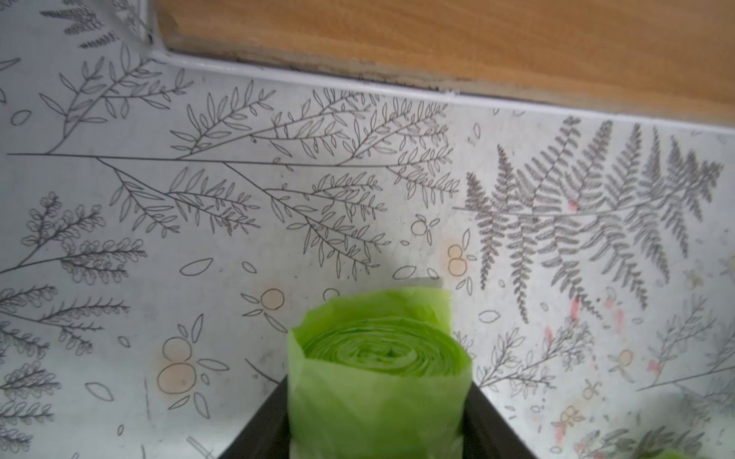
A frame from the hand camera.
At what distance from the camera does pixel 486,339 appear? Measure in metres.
0.118m.
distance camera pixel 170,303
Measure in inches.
3.7in.
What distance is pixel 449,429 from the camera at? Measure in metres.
0.065m.
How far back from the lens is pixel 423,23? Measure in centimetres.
9.7cm.
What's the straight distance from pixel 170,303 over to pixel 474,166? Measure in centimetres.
13.1cm.
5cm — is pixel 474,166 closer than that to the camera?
Nope.
